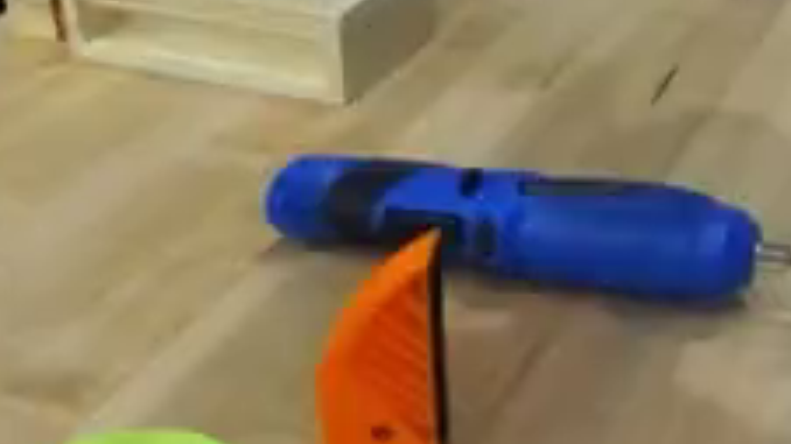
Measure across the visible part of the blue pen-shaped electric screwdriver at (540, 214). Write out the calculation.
Actual size ≈ 4.1 cm
Endpoints: (531, 276), (546, 176)
Apparent size = √((546 − 531)² + (276 − 176)²) = 101 px
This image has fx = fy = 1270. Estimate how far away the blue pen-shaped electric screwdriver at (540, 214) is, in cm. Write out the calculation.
Distance = focal length × actual size / apparent size = 1270 × 4.1 / 101 = 51.6 cm
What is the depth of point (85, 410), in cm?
46.5
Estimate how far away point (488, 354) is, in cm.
49.0
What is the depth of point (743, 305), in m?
0.514
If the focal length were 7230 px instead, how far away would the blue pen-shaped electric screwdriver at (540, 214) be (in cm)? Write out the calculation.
Distance = focal length × actual size / apparent size = 7230 × 4.1 / 101 = 293.5 cm
